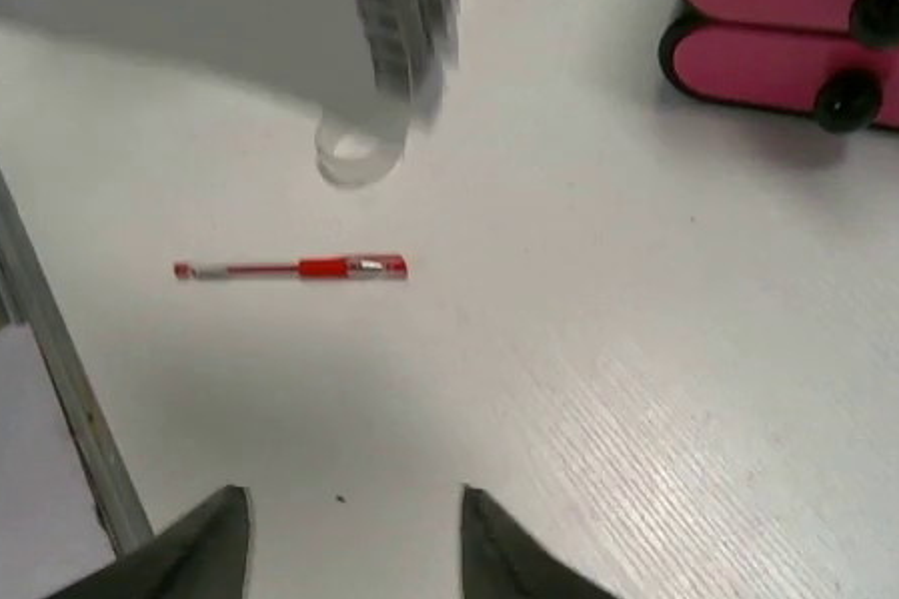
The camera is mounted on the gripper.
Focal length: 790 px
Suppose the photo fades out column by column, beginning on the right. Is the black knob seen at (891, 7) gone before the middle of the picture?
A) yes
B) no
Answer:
A)
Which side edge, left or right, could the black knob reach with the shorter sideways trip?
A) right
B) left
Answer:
A)
